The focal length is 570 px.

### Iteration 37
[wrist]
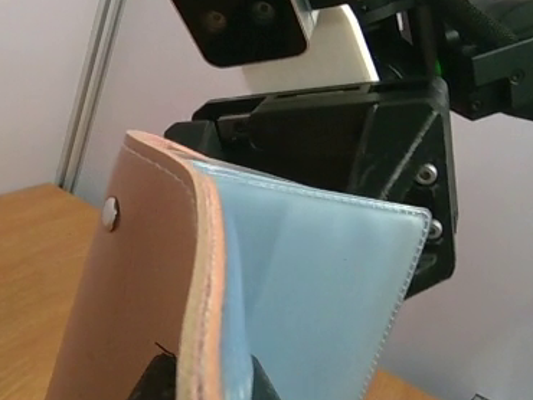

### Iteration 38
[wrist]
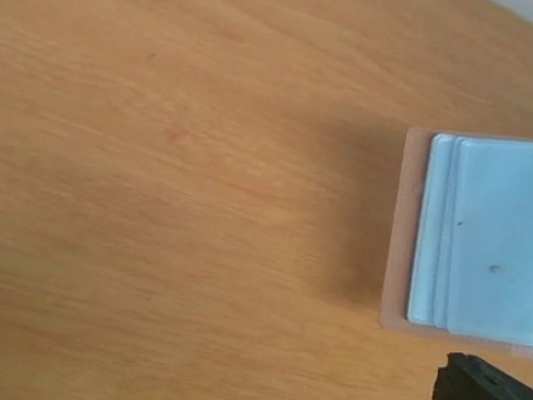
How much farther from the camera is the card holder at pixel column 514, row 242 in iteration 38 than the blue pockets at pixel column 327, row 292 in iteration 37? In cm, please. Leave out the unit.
13.9
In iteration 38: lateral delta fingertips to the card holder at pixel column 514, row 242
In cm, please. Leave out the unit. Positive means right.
14.0
